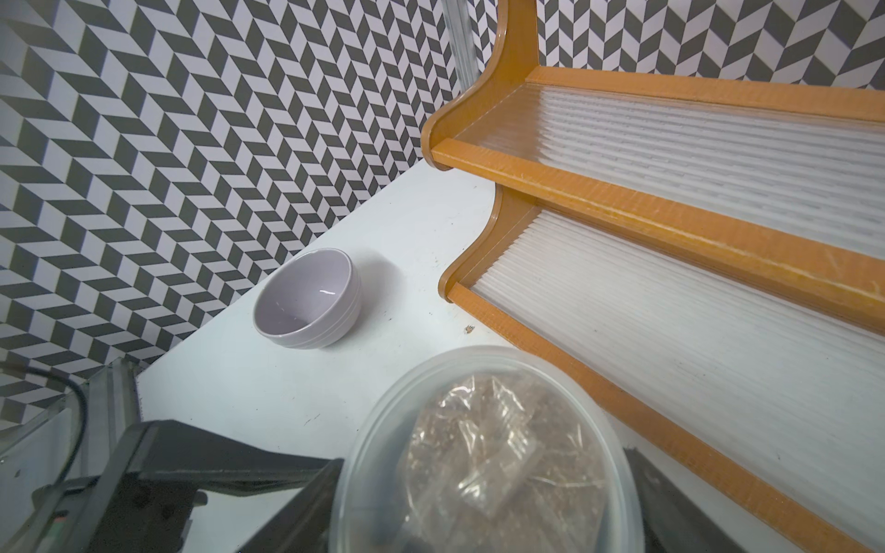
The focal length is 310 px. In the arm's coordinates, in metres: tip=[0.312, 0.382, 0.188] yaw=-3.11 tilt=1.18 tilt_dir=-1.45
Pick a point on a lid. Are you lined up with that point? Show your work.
Lid: pixel (378, 420)
Going straight down, the gripper lands at: (520, 526)
Gap right in the image ≈ -0.027 m
Gap up in the image ≈ 0.009 m
Image right, in the arm's axes = (cos(yaw), sin(yaw)) = (cos(-3.11), sin(-3.11)) = (-1.000, -0.032)
Image up, in the arm's axes = (-sin(yaw), cos(yaw)) = (0.032, -1.000)
Move = gap right * image right + gap up * image up = -0.027 * (-1.000, -0.032) + 0.009 * (0.032, -1.000) = (0.027, -0.008) m
Target = tip + move = (0.312, 0.382) + (0.027, -0.008) = (0.339, 0.374) m
Length of the move = sqrt(0.027^2 + (-0.008)^2) = 0.028 m
Lined up (within 0.02 m)? 0.028 >= 0.02, so no
